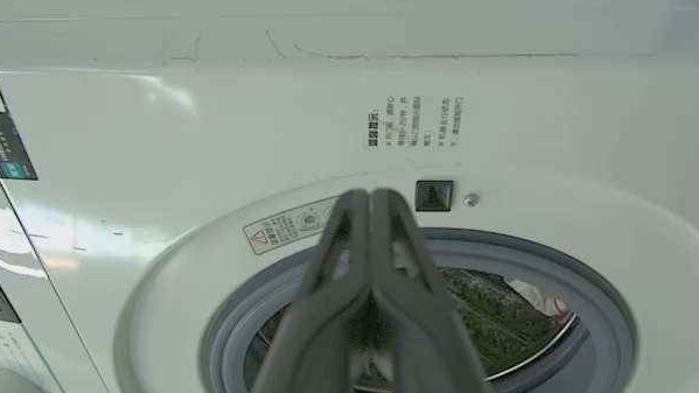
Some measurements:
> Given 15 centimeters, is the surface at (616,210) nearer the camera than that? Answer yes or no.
No.
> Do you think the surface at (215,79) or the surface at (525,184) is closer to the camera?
The surface at (215,79).
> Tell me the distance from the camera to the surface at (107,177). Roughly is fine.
Roughly 31 centimeters.
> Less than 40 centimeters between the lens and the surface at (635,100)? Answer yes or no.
Yes.
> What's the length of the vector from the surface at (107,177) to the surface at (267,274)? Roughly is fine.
Roughly 12 centimeters.
